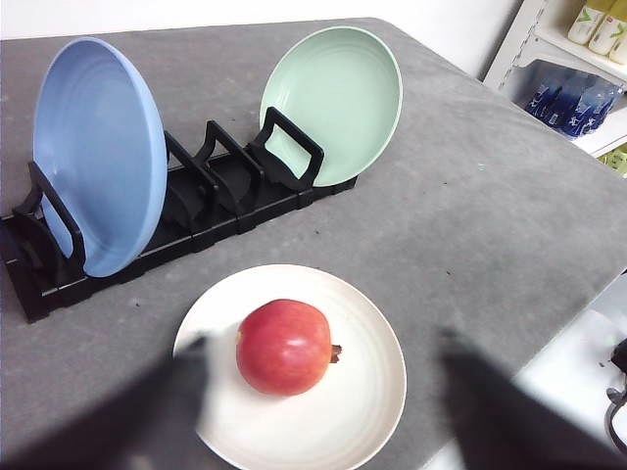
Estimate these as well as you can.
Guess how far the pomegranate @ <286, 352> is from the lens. That's 34.3 centimetres.
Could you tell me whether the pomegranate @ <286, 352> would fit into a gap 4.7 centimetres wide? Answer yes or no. no
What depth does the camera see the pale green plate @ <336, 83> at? Around 58.5 centimetres.
